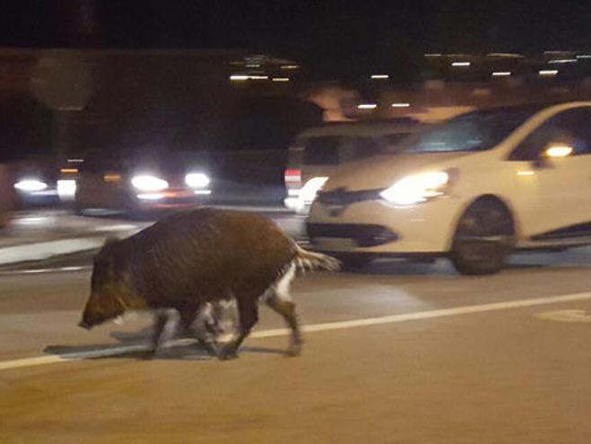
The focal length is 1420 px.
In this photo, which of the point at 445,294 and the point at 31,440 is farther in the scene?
the point at 445,294

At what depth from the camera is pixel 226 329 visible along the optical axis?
10287mm

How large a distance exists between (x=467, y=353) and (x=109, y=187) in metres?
16.7

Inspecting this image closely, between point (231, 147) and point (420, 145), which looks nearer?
point (420, 145)

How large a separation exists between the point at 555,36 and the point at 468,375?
160 feet

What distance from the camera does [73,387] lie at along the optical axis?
8912mm

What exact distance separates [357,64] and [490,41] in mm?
6188

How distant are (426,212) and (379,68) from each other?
33.9 m

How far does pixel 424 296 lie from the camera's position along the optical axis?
1278 cm

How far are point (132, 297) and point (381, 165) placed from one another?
5246 mm

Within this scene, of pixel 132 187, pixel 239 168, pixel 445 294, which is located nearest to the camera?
pixel 445 294

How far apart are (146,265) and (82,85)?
15732mm

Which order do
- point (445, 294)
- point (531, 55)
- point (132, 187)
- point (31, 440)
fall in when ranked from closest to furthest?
point (31, 440)
point (445, 294)
point (132, 187)
point (531, 55)

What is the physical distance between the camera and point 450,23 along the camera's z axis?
4903 cm

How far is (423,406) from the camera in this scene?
8296mm

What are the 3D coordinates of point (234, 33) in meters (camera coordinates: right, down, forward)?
(-2.26, -6.92, 52.24)

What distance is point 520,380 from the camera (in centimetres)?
902

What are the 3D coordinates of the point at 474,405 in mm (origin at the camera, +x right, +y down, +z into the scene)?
(1041, 1070, 8319)

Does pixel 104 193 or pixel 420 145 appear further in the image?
pixel 104 193

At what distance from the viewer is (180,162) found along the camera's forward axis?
26.4 meters

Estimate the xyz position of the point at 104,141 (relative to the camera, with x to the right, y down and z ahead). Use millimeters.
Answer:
(-6197, -2613, 45949)

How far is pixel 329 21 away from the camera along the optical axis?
4792cm

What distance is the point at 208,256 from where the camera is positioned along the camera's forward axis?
31.4 ft
